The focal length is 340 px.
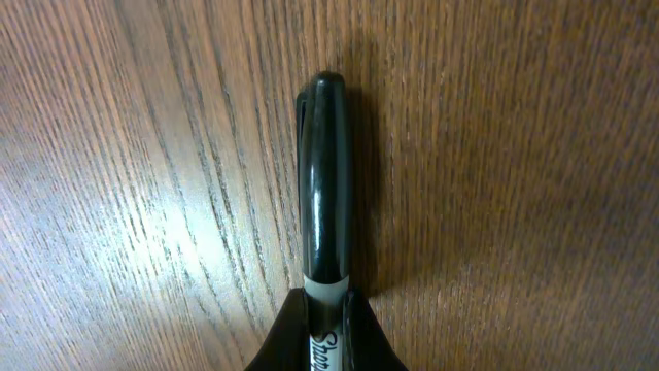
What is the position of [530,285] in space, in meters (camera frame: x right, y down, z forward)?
(0.058, 0.029, 0.097)

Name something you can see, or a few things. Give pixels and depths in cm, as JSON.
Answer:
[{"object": "brown wood-grain tabletop", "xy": [125, 206], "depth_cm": 10.1}, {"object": "black-capped marker pen", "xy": [324, 176], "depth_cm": 7.4}]

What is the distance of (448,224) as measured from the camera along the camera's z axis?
0.090 m

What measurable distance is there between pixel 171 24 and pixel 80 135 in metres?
0.043

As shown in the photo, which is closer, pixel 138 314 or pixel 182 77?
pixel 182 77

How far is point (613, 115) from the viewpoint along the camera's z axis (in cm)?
7.5

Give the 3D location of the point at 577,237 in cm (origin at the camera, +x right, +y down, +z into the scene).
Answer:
(6.6, 1.4, 8.9)

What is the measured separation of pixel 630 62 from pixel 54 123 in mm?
143

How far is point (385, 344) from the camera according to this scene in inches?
2.47

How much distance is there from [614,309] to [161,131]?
0.139m

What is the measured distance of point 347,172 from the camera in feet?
0.250

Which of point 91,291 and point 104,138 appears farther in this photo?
point 91,291

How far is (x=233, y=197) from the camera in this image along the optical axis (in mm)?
95

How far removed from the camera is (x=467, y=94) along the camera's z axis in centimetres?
7.7

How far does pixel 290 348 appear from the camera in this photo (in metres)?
0.062

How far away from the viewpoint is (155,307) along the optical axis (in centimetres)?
11.7

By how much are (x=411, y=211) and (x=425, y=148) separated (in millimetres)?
18
